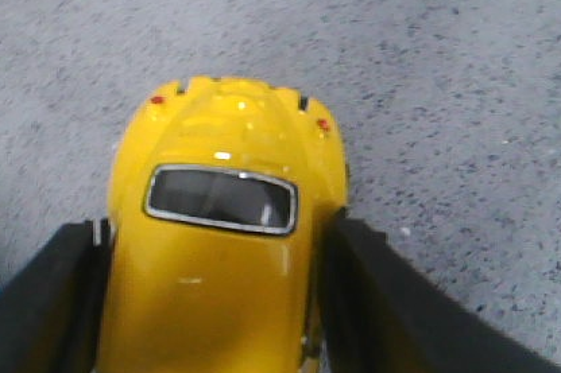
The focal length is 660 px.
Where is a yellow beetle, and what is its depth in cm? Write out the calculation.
Pixel: (227, 193)
Edge pixels: (112, 265), (314, 291)
Apparent size = sqrt((314 - 112)^2 + (291 - 265)^2) = 204 px
Physical size ≈ 3.4 cm
Depth = focal length * physical size / apparent size = 660 * 3.4 / 204 = 11.0 cm
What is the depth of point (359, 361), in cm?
9.9
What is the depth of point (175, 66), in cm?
33.2
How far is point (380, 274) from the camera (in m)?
0.095
